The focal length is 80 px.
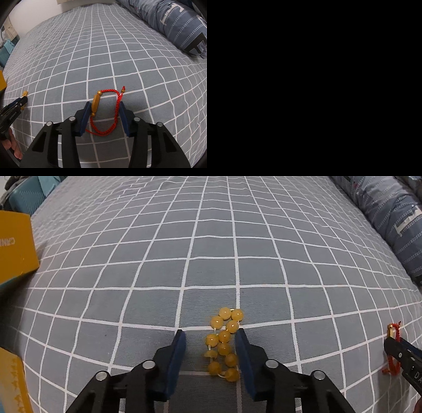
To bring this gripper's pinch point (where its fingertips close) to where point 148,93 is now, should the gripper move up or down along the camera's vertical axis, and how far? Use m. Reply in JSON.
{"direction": "up", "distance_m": 0.020}

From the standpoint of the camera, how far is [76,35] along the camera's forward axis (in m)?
0.27

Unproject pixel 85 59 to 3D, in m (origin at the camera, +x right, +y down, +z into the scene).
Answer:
(-0.048, -0.058, 0.179)

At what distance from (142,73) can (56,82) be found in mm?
180

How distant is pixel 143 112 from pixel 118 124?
0.04 m

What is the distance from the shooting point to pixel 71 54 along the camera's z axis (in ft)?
0.65

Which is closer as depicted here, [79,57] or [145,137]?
[145,137]

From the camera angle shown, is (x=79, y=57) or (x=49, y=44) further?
(x=49, y=44)

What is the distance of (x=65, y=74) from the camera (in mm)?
161

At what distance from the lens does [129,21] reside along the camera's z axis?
333 mm

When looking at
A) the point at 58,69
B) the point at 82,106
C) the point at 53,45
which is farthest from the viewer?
the point at 53,45

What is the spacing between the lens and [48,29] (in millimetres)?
401

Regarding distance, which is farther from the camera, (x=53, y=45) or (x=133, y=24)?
(x=133, y=24)

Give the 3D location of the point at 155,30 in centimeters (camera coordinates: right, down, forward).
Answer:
(26.1, -28.1, 28.6)

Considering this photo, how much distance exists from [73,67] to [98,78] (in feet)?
0.23

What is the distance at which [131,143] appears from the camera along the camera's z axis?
0.09m

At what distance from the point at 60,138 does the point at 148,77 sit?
19.7 cm

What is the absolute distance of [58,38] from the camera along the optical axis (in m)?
0.29

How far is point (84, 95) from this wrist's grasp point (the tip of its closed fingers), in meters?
0.04

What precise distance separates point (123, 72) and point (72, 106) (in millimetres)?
114

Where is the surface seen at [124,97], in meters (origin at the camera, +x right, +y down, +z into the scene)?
(0.030, 0.021, 0.126)

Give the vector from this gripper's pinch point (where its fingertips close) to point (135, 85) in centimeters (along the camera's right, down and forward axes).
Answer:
(5.1, -3.4, 0.5)

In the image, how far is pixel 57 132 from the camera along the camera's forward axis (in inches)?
2.34

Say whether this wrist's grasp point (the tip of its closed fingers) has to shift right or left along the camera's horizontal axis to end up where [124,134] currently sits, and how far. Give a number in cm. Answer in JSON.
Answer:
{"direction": "right", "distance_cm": 2.6}

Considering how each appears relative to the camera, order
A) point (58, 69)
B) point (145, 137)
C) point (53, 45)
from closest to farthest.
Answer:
point (145, 137) < point (58, 69) < point (53, 45)

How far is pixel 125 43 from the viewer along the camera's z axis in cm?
20.5

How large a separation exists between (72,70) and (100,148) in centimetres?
16.0
